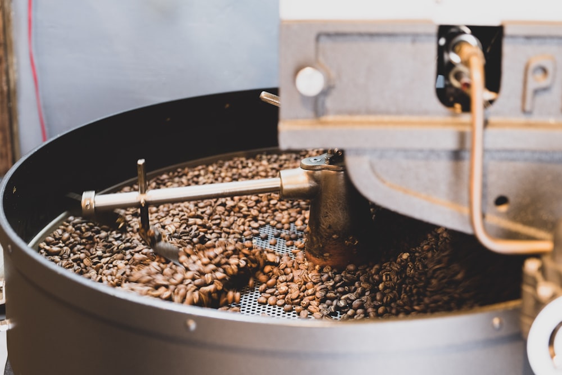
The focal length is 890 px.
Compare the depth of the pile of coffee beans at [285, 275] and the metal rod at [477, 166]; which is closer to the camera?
The metal rod
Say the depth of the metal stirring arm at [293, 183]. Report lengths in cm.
About 89.1 cm
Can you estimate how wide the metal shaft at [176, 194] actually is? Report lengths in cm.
About 1.3 cm
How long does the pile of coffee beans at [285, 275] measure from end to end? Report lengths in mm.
About 496 mm
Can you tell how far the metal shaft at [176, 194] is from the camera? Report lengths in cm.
About 86.2 cm
